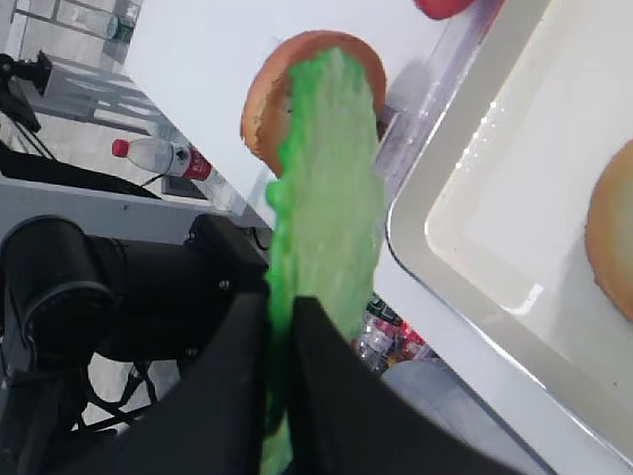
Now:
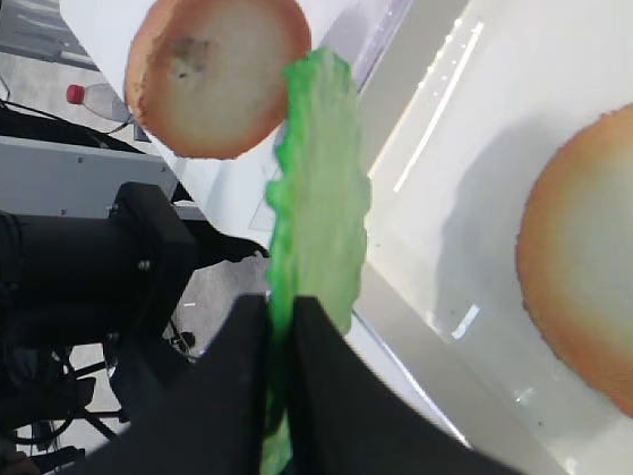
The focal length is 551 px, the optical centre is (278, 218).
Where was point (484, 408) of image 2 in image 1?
[563, 374]
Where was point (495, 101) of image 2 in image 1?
[554, 124]
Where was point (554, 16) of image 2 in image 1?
[599, 56]
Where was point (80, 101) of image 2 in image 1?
[125, 154]
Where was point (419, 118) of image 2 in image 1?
[487, 141]
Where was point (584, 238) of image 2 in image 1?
out of view
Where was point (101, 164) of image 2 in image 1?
[144, 212]
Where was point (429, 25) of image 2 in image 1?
[495, 66]
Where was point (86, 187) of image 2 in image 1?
[129, 234]
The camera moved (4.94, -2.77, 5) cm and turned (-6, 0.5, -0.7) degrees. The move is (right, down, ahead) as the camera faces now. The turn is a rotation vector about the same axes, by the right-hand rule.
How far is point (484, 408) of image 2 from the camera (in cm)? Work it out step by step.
In image 1: (563, 374)
Lens distortion: small
With the camera's turn undone = (563, 374) rotated by (6, -0.5, 0.7) degrees = (549, 316)
Parallax in y = 316 - 408 = -92 px
Pixels from centre = 316 - 218 = 98 px
Depth = (focal length * move down - pixels from centre * move ahead) / parallax = (551 * (-2.77) - 98 * 5) / (-92) = (-1526.27 - 490) / (-92) = -2016.27 / (-92) = 21.9 cm
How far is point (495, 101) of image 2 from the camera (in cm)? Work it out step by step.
In image 1: (554, 124)
Lens distortion: small
With the camera's turn undone = (554, 124) rotated by (6, -0.5, 0.7) degrees = (556, 67)
Parallax in x = 556 - 495 = 61 px
Pixels from centre = 556 - 278 = 278 px
Depth = (focal length * move right - pixels from centre * move ahead) / parallax = (551 * 4.94 - 278 * 5) / 61 = (2721.94 - 1390) / 61 = 1331.94 / 61 = 21.8 cm
